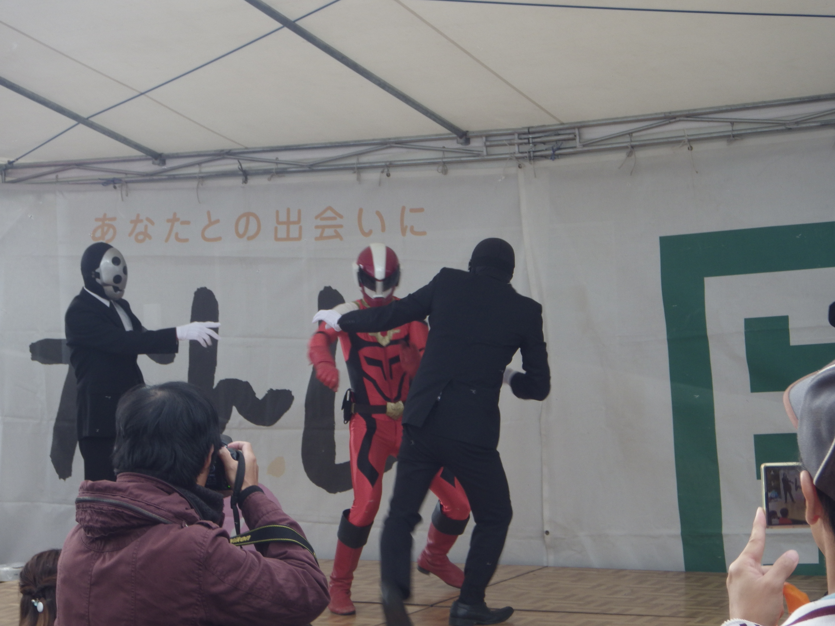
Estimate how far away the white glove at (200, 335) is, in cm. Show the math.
Endpoints: (176, 336), (219, 336)
Physical size ≈ 19.7 cm
Apparent size = 219 − 176 = 43 px
Focal length ≈ 1860 px
Distance = focal length × physical size ÷ apparent size = 1860 × 19.7 ÷ 43 = 852.1 cm
